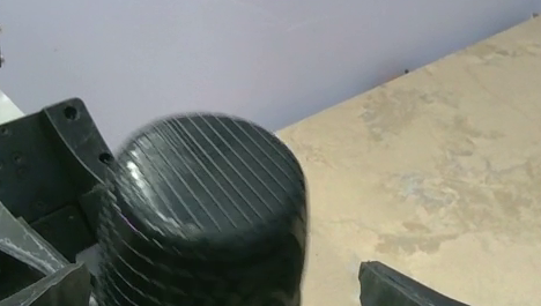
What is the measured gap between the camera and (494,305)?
40.9cm

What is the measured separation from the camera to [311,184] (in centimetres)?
60.1

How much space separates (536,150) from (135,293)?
21.06 inches

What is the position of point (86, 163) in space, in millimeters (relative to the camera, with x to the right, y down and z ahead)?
(-91, 5, 242)

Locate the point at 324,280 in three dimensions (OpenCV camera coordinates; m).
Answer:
(0.050, 0.120, 0.478)

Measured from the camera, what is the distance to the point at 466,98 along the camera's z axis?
644mm

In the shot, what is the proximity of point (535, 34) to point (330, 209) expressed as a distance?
41.1 centimetres

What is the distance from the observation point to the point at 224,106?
2.335ft

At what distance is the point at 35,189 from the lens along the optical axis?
24.3cm

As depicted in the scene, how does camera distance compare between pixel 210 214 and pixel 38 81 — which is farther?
pixel 38 81

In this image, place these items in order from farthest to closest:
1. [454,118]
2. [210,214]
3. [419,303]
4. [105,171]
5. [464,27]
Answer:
1. [464,27]
2. [454,118]
3. [105,171]
4. [419,303]
5. [210,214]

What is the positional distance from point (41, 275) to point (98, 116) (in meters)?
0.505

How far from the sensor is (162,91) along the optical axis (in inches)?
26.62

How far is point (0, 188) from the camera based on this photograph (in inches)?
9.15

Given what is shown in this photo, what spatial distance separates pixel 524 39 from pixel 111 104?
572mm

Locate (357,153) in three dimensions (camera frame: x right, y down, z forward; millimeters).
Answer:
(105, 0, 622)

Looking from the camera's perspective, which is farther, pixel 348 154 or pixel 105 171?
pixel 348 154

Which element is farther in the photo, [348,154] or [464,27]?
[464,27]

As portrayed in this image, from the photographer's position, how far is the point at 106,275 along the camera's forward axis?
0.318 feet

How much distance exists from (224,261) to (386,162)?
1.745 ft

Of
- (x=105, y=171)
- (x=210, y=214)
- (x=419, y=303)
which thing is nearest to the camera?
(x=210, y=214)

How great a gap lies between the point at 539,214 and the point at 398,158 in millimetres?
162

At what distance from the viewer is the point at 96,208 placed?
243 mm
